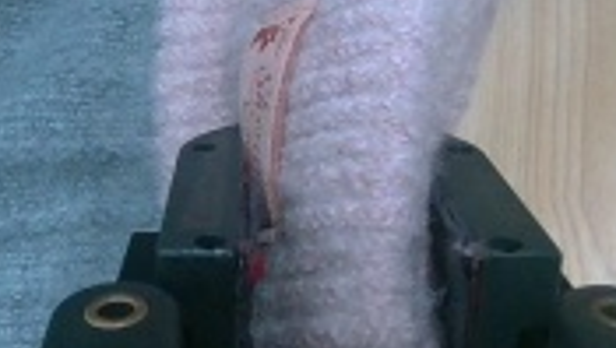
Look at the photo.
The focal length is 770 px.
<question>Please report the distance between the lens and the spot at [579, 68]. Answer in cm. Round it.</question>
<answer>Looks like 25 cm.</answer>
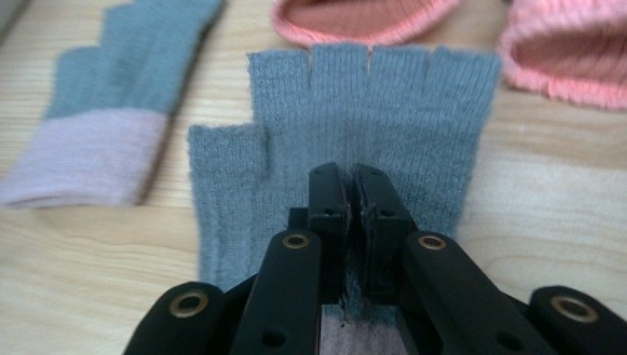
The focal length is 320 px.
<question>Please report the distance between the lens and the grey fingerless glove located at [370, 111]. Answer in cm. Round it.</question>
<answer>Looks like 10 cm.</answer>
